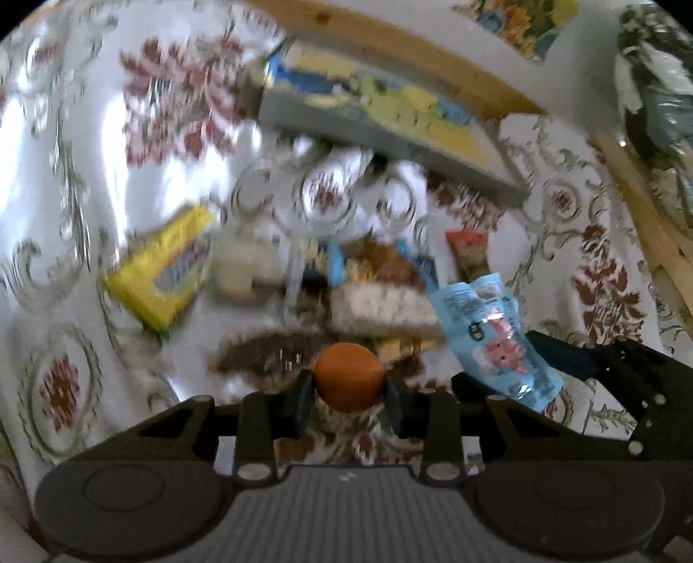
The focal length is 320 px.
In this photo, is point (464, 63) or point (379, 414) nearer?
point (379, 414)

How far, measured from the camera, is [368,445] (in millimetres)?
181

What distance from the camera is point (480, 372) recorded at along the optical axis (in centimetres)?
16.2

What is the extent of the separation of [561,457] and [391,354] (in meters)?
0.20

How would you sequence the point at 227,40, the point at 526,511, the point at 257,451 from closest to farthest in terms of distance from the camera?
1. the point at 526,511
2. the point at 257,451
3. the point at 227,40

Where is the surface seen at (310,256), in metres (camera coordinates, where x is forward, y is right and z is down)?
(0.252, -0.030, -0.035)

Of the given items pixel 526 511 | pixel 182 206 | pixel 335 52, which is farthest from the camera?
pixel 335 52

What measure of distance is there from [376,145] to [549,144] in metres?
0.35

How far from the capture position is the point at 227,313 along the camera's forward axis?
20.8cm

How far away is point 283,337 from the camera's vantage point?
21.5 centimetres

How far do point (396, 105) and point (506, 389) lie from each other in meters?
0.43

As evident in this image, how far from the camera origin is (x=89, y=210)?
0.17 meters

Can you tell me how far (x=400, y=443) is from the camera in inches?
7.44

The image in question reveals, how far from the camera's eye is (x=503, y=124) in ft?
1.50

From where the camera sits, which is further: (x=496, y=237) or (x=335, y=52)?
(x=335, y=52)

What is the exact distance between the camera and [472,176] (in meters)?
0.34

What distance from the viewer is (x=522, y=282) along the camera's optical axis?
362mm

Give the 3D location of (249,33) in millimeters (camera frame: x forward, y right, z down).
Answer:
(275, -122, -327)

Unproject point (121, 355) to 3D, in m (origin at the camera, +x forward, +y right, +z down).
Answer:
(0.154, -0.135, 0.032)

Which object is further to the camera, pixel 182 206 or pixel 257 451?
pixel 182 206

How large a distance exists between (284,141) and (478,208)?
0.761ft

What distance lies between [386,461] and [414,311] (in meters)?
0.11

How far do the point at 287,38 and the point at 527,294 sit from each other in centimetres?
49.2
